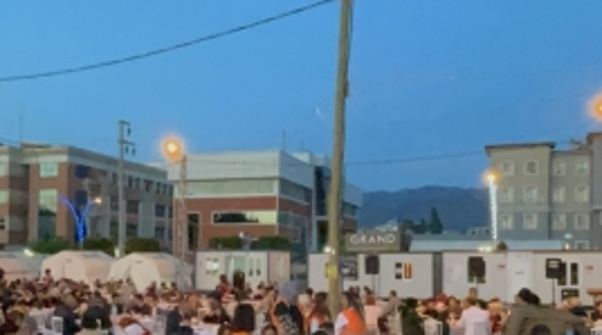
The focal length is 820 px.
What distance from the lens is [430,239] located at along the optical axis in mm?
49573

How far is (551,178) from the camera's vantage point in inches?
2357

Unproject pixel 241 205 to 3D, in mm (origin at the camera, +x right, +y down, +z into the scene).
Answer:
(-5279, 3411, 71471)

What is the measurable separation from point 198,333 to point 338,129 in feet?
17.1

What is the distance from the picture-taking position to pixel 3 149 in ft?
231

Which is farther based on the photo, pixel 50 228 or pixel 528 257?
pixel 50 228

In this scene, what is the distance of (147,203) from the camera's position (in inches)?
3033

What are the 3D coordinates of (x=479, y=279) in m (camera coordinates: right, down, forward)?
(5.95, 3.79, 27.47)

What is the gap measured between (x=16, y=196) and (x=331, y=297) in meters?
58.7

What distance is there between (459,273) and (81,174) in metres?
48.7

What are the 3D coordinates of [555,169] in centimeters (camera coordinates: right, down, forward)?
(1826, 29, 6012)

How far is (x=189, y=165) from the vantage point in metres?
74.2

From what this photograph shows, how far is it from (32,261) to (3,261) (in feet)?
6.60

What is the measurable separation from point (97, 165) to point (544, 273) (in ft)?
170

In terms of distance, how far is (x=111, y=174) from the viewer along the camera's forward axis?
74095mm

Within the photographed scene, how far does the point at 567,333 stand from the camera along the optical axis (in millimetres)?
12909

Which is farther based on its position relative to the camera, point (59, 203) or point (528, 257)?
point (59, 203)

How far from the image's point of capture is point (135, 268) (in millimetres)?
30200

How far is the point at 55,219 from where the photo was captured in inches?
2704

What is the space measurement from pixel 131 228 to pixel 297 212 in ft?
51.3
